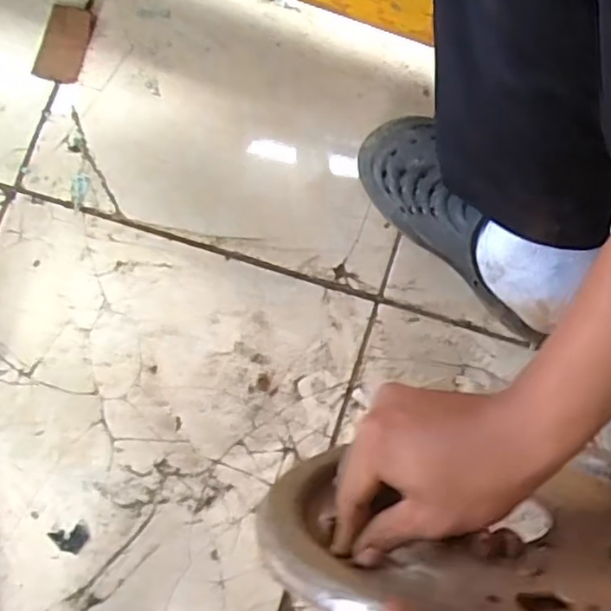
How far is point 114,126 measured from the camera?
0.66 metres

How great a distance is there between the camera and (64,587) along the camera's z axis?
23.10 inches

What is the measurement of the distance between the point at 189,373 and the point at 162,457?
0.271 feet

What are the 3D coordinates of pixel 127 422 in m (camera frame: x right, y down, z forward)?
(-0.170, 0.112, 0.610)

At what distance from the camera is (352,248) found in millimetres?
633

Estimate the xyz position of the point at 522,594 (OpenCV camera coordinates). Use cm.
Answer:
(11.8, 15.8, 34.6)

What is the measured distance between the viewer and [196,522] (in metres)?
0.59

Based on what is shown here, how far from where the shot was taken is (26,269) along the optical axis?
2.079 ft

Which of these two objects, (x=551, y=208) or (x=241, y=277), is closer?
(x=551, y=208)

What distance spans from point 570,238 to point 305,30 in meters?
0.37

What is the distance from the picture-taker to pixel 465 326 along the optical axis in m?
0.61

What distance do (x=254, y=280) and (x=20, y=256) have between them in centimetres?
23.6

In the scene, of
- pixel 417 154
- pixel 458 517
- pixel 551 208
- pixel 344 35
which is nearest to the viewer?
pixel 458 517

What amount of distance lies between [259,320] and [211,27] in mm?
314

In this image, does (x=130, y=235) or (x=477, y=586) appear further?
(x=130, y=235)

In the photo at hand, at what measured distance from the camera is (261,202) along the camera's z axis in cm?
64.6

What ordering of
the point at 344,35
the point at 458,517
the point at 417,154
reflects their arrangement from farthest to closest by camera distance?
the point at 344,35 → the point at 417,154 → the point at 458,517

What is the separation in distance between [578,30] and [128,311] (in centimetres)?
45.4

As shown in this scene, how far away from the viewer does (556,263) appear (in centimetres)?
49.0

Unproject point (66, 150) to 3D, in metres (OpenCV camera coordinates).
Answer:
(-0.245, -0.159, 0.653)

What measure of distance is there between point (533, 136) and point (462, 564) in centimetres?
27.2

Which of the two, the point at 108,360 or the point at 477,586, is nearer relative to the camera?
the point at 477,586

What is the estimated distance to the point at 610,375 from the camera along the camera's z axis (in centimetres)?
30.4
